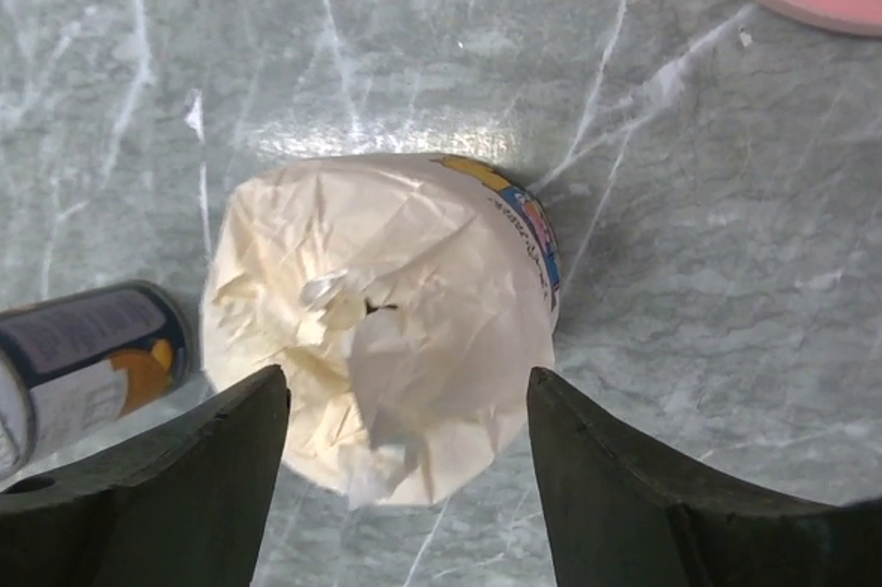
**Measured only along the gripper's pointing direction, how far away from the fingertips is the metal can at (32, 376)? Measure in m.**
0.057 meters

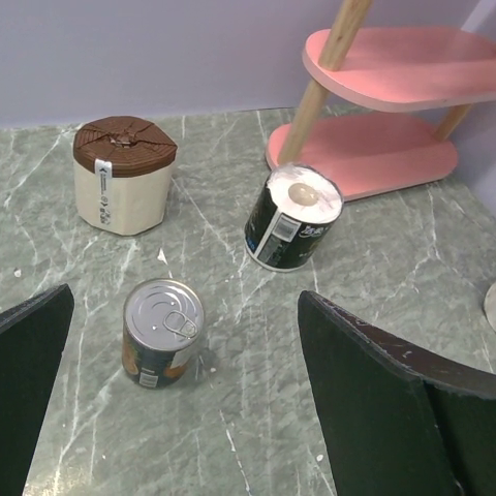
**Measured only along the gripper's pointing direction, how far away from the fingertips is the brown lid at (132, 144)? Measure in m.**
0.323 meters

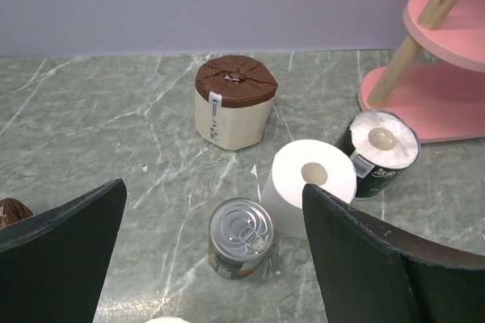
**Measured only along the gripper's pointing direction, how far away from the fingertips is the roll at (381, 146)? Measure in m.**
0.205 meters

